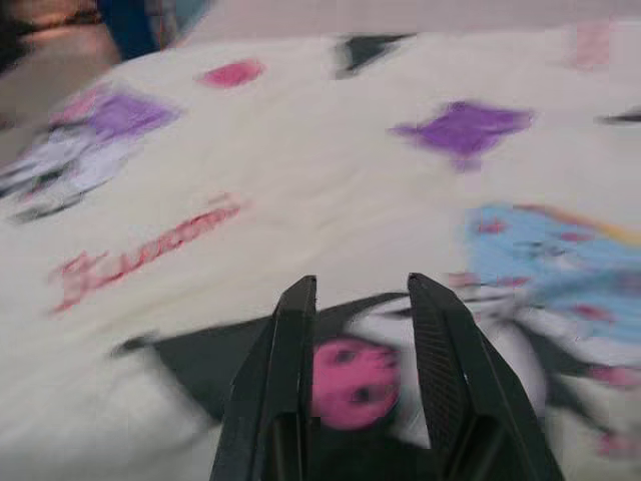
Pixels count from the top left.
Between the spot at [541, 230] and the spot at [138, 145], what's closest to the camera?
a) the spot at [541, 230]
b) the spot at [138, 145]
a)

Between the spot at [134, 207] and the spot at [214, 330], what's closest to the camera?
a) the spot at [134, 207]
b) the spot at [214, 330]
b)

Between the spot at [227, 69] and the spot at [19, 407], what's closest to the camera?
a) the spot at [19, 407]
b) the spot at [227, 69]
a)

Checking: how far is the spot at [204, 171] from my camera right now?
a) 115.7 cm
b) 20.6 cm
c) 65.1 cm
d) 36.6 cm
d)

